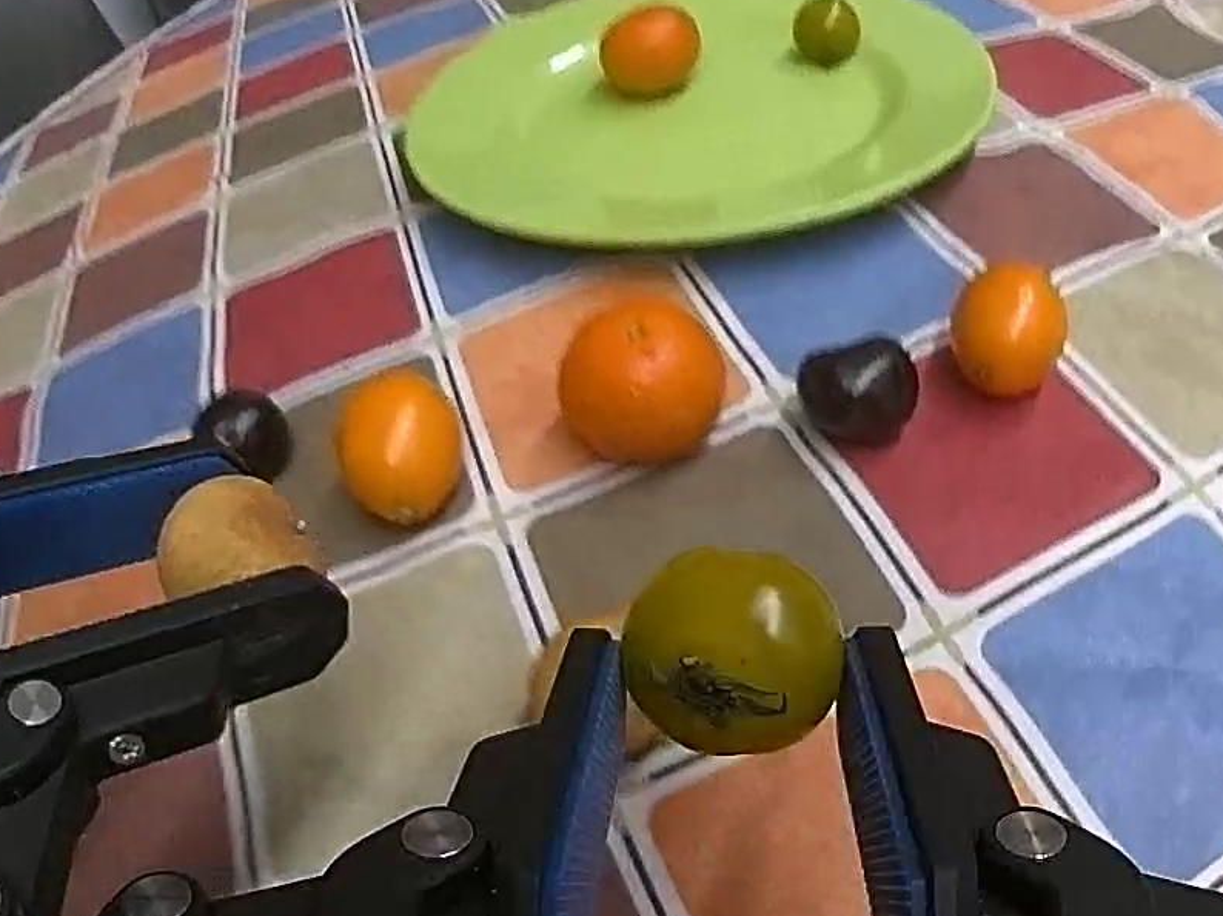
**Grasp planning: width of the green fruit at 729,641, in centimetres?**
2.9cm.

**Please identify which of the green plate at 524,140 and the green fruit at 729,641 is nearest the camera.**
The green fruit.

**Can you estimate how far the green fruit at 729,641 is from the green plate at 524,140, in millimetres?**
279mm.

